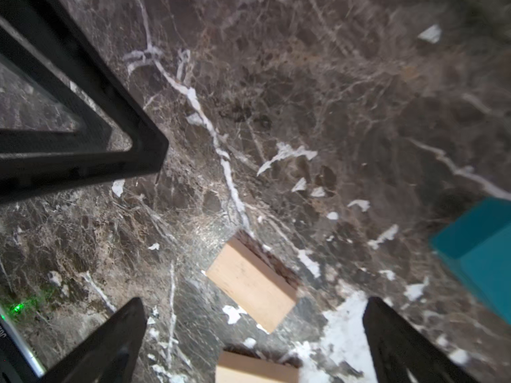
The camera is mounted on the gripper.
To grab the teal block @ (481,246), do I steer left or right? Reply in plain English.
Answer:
With the gripper as reference, the teal block @ (481,246) sits to the right.
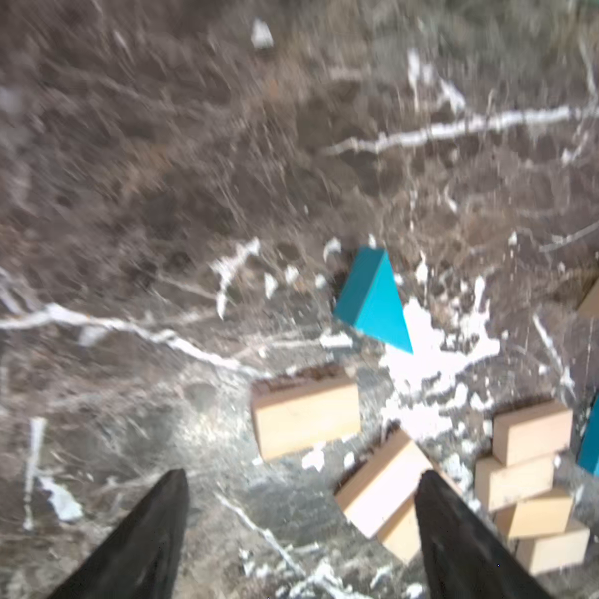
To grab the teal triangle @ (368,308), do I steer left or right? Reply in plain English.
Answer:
With the gripper as reference, the teal triangle @ (368,308) sits to the right.
